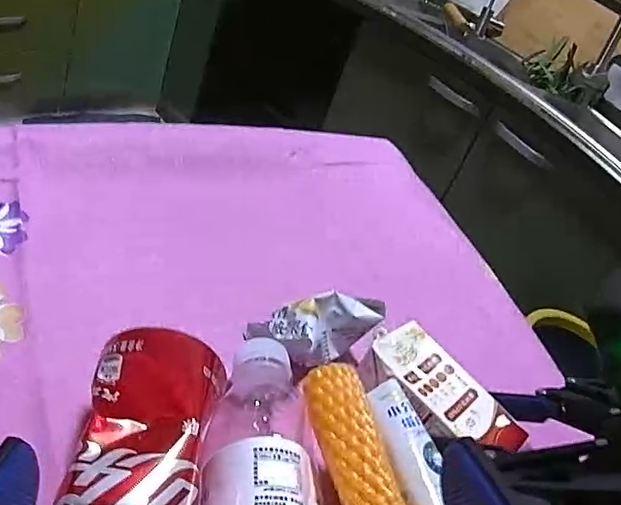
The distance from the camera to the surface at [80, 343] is 28cm.
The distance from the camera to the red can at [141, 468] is 17cm.
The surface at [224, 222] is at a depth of 41cm.
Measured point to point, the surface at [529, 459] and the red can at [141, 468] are 19cm apart.
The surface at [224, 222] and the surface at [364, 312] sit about 14cm from each other.
